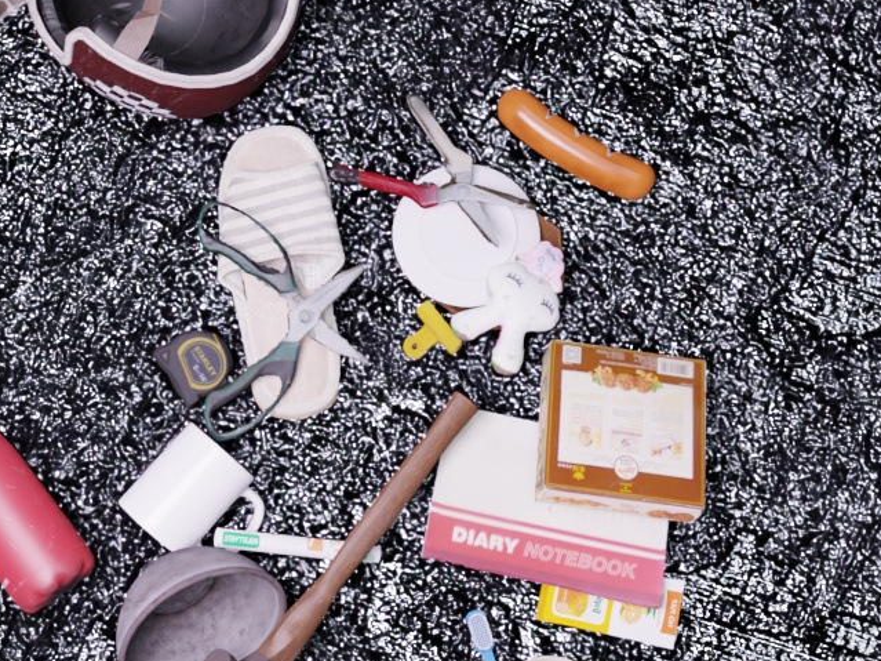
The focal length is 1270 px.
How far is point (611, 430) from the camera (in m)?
1.101
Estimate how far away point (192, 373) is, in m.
1.113
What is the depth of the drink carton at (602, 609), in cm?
110.9
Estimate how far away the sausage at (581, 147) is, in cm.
118.8
